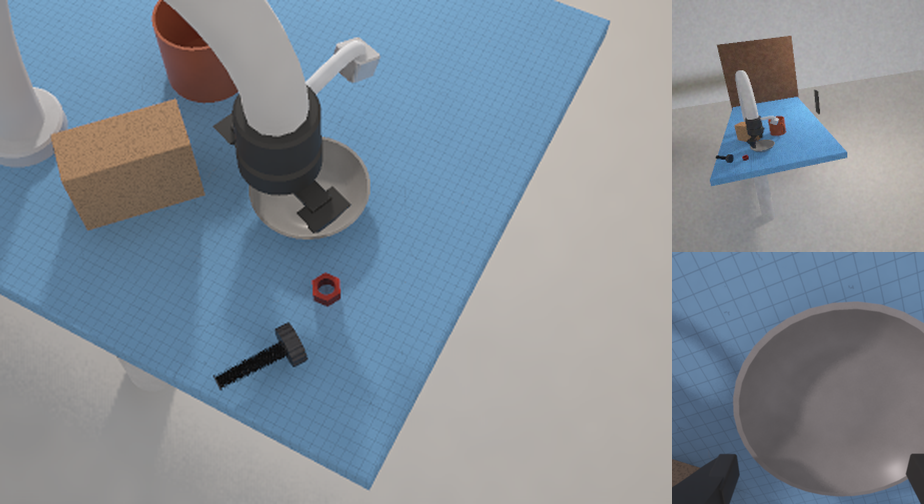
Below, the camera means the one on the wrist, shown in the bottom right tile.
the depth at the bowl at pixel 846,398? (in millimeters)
136 mm.
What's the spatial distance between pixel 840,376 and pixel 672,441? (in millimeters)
128 mm.
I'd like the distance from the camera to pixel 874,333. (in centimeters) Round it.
11 cm.
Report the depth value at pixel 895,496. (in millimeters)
173 mm.
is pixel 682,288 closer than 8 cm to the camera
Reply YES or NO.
NO.
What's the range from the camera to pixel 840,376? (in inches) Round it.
5 in.
